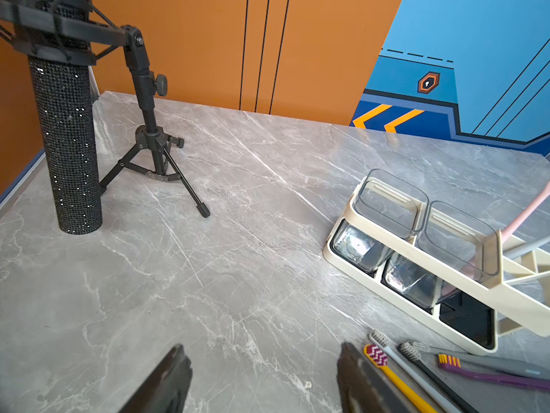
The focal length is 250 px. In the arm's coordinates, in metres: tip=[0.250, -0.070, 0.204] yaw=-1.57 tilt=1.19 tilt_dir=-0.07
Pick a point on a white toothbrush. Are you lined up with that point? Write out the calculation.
White toothbrush: at (376, 336)
Where the gripper would land if lowered vertically: (230, 410)
Error right in the picture: about 0.164 m
Error up in the picture: about 0.067 m
Picture right, in the arm's axes = (cos(yaw), sin(yaw)) = (cos(-1.57), sin(-1.57)) = (0.001, -1.000)
Picture up, in the arm's axes = (-sin(yaw), cos(yaw)) = (1.000, 0.001)
Move = error right * picture right + error up * picture up = 0.164 * (0.001, -1.000) + 0.067 * (1.000, 0.001) = (0.067, -0.164) m
Target = tip + move = (0.250, -0.070) + (0.067, -0.164) = (0.317, -0.234) m
Length of the move = sqrt(0.067^2 + (-0.164)^2) = 0.177 m
Lined up (within 0.02 m)? 0.177 >= 0.02, so no
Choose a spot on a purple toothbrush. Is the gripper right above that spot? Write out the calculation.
Purple toothbrush: at (448, 362)
Where the gripper would land if lowered vertically: (230, 410)
Error right in the picture: about 0.250 m
Error up in the picture: about 0.046 m
Picture right, in the arm's axes = (cos(yaw), sin(yaw)) = (cos(-1.57), sin(-1.57)) = (0.001, -1.000)
Picture up, in the arm's axes = (-sin(yaw), cos(yaw)) = (1.000, 0.001)
Move = error right * picture right + error up * picture up = 0.250 * (0.001, -1.000) + 0.046 * (1.000, 0.001) = (0.046, -0.250) m
Target = tip + move = (0.250, -0.070) + (0.046, -0.250) = (0.296, -0.320) m
Length of the move = sqrt(0.046^2 + (-0.250)^2) = 0.254 m
Lined up (within 0.02 m)? 0.254 >= 0.02, so no
